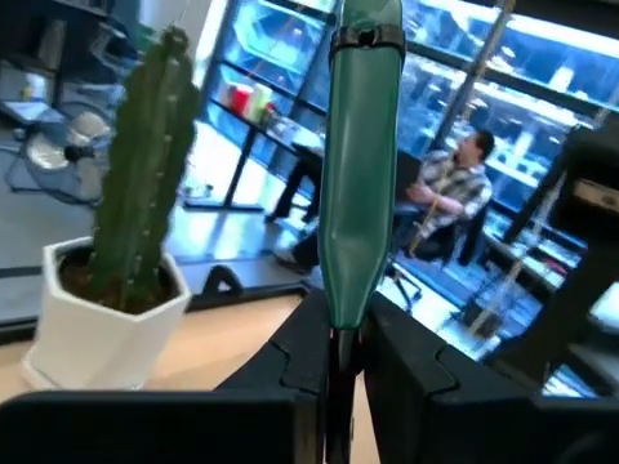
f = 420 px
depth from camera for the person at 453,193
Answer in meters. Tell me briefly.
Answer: Maybe 2.64 meters.
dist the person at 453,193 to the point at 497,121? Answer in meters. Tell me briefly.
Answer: Roughly 1.07 meters.
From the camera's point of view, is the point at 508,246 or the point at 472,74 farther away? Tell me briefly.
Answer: The point at 472,74 sits farther back.
